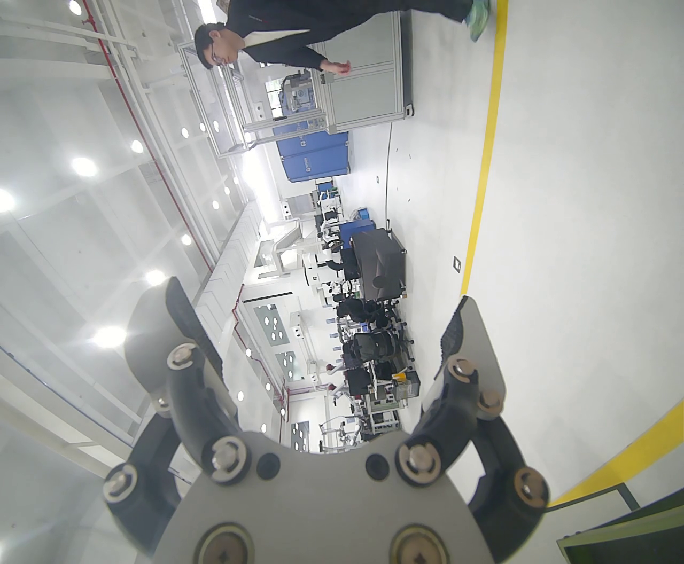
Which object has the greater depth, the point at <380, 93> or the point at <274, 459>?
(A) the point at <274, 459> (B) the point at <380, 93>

(B)

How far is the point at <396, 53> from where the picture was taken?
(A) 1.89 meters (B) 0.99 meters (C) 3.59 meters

(A)

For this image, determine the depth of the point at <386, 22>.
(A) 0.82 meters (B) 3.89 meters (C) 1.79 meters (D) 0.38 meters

(C)

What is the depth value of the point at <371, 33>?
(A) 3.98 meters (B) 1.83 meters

(B)

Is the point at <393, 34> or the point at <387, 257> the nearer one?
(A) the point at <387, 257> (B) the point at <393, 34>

(B)

